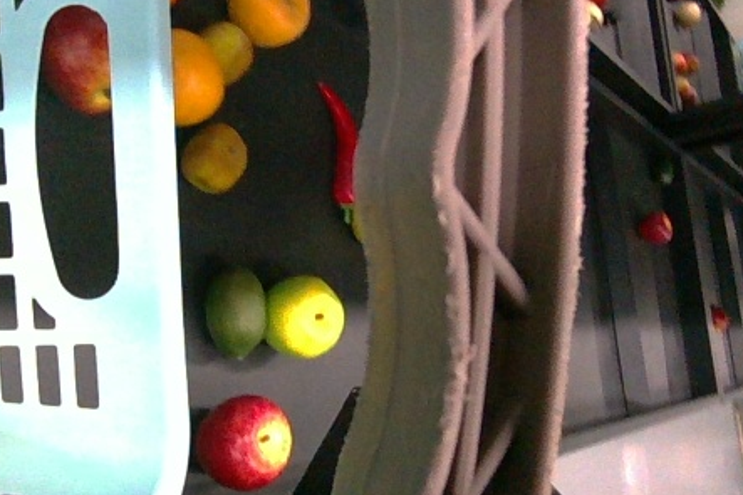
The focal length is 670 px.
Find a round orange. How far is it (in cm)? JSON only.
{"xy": [198, 74], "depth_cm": 53.9}
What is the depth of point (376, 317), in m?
0.069
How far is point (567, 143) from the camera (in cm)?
6.7
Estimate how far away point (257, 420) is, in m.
0.511
